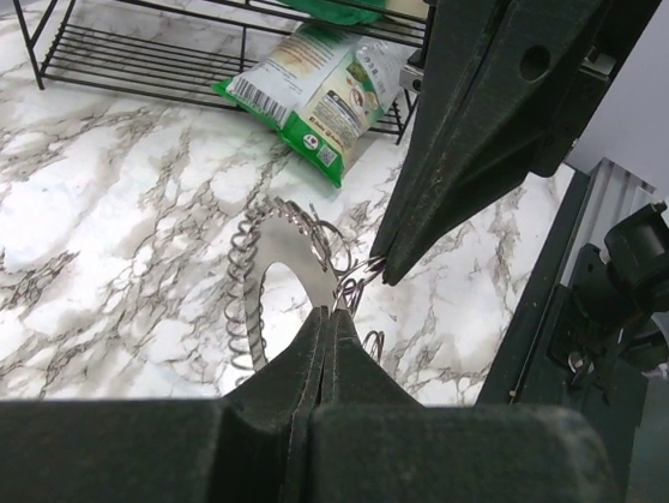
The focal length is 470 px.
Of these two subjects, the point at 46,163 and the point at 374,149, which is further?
the point at 374,149

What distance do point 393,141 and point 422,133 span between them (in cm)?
49.9

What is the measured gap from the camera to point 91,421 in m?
0.033

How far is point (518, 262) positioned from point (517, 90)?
463 mm

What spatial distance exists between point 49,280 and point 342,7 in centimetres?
38.0

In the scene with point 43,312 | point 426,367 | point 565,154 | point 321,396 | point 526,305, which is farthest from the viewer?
point 526,305

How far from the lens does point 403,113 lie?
2.140 feet

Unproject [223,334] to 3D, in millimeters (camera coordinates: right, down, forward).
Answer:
(-98, 73, 417)

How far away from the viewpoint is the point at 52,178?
0.468 meters

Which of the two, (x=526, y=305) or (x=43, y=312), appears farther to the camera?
(x=526, y=305)

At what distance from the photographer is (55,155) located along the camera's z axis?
1.588 feet

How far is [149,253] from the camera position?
44.6 centimetres

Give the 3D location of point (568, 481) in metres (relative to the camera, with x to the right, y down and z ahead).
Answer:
(0.015, 0.015, 0.029)

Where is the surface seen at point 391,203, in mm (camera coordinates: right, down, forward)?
(19, -16, 156)

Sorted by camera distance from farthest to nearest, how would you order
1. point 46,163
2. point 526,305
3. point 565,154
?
point 526,305, point 46,163, point 565,154

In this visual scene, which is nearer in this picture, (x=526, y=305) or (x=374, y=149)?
(x=526, y=305)

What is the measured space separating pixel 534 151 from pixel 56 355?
375 millimetres

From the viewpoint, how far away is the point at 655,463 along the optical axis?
0.444 metres

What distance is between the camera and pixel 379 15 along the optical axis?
0.507m

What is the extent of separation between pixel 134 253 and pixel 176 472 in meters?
0.447

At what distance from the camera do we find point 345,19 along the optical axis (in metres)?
0.493

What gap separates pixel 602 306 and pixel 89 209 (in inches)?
21.23

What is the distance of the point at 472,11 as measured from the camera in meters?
0.135
